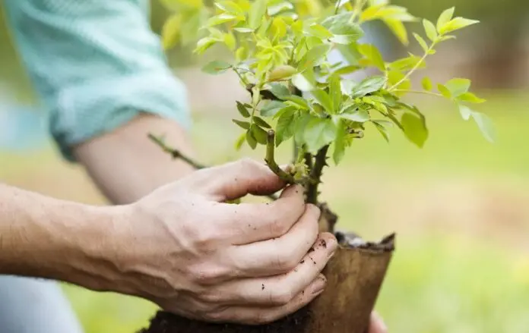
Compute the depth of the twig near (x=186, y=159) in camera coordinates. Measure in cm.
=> 78.9
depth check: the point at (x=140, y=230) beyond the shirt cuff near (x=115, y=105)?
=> no
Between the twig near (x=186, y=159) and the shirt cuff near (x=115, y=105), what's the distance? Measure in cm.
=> 15.4
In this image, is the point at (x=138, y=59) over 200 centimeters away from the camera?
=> no
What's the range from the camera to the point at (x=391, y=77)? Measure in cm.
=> 69.4
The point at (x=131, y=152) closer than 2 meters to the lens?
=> yes
